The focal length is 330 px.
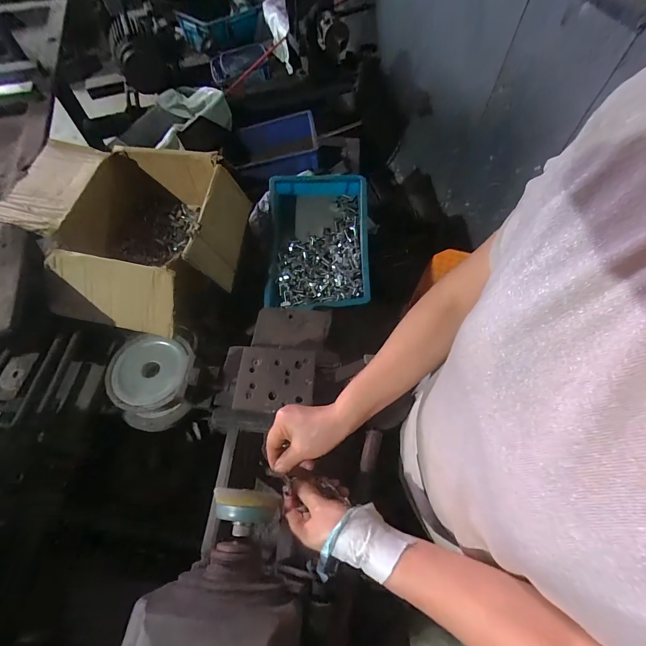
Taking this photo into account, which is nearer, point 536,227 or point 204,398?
point 536,227

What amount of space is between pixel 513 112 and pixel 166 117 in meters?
1.205

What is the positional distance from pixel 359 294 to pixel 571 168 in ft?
1.932

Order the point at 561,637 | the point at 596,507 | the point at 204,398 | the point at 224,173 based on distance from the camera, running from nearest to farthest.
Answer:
the point at 596,507
the point at 561,637
the point at 204,398
the point at 224,173

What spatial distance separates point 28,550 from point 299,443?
603 millimetres

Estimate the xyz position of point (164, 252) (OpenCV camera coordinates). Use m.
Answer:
(-0.401, -0.179, 0.837)

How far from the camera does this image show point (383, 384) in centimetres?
38.5

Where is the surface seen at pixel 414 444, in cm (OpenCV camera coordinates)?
(12.2, 16.3, 44.6)

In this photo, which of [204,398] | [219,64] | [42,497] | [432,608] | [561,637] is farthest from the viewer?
[219,64]

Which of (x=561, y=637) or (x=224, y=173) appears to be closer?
(x=561, y=637)

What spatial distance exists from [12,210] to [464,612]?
0.947 m

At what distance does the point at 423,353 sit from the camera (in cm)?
38.2

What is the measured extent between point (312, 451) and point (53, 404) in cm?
61.4

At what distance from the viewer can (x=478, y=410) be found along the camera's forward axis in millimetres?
227

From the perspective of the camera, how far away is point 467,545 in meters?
0.341

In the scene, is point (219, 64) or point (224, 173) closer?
point (224, 173)

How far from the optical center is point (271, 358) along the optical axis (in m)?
0.497

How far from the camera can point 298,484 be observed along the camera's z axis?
409 mm

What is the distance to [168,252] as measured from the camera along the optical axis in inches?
32.94

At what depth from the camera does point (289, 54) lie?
130.7cm

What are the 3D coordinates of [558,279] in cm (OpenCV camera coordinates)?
(13.8, -2.5, 19.5)

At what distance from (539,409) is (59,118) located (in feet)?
5.818

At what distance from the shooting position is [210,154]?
0.763 meters
